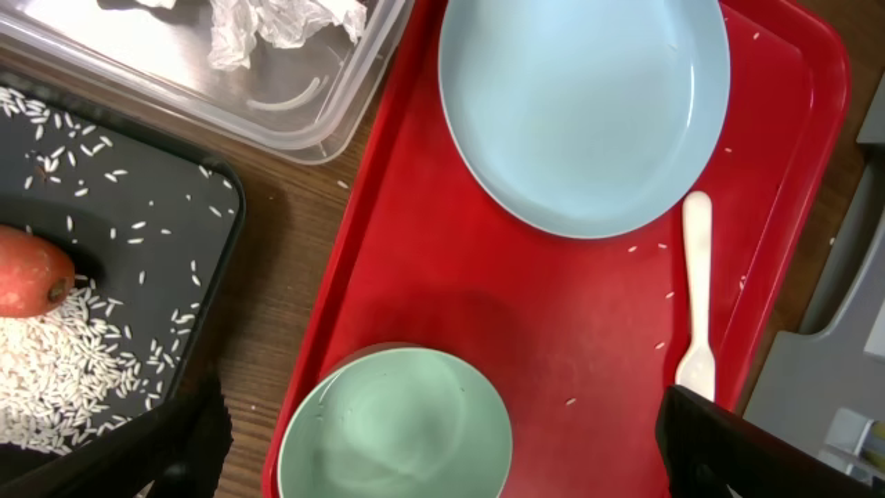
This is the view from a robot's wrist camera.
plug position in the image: Not in view.
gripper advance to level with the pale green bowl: 12.6 cm.
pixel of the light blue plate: (x=588, y=112)
